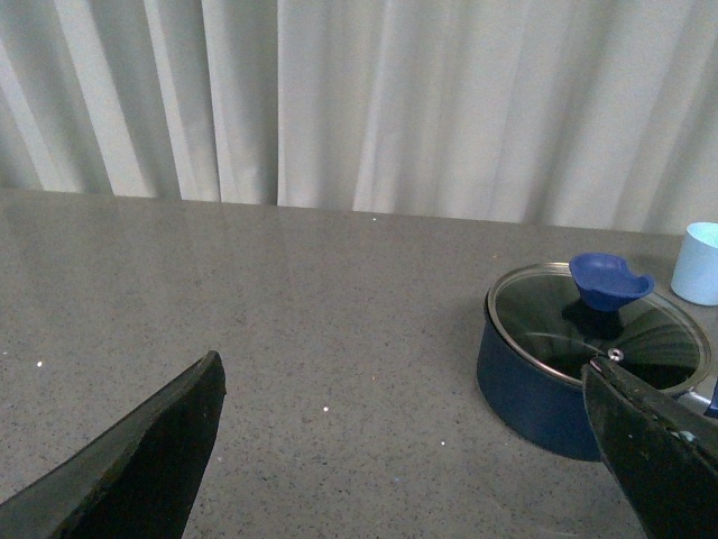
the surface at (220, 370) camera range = 10 centimeters
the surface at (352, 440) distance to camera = 37 centimeters
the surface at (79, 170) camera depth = 79 centimeters
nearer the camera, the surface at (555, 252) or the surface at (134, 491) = the surface at (134, 491)
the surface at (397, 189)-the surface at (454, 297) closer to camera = the surface at (454, 297)
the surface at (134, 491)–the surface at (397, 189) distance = 70 centimeters
